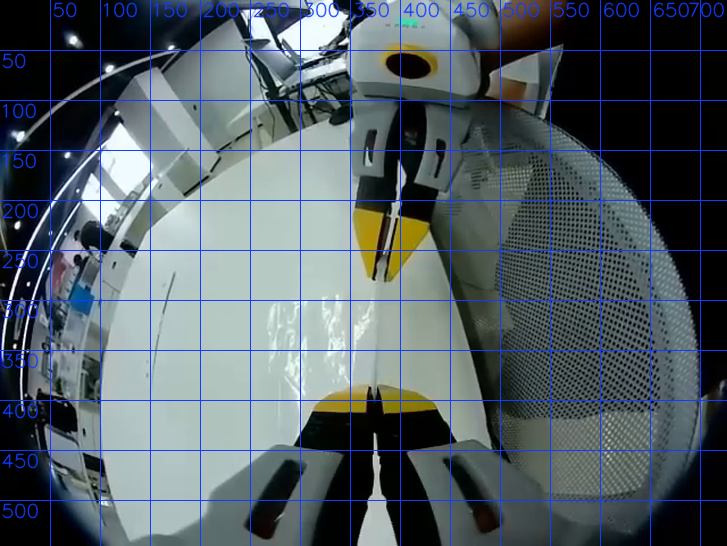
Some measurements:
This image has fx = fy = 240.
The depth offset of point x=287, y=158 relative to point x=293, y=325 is 27cm.
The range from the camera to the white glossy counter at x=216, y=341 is 31cm.
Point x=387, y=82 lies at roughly 11cm from the camera.
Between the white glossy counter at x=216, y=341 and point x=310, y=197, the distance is 30cm.
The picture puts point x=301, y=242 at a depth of 36cm.
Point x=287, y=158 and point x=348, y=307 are 48cm apart.
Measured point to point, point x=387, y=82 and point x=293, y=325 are 27cm apart.
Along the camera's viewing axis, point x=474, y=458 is 5cm out.
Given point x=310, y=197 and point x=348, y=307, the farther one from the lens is point x=310, y=197.
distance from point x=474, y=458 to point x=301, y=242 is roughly 35cm
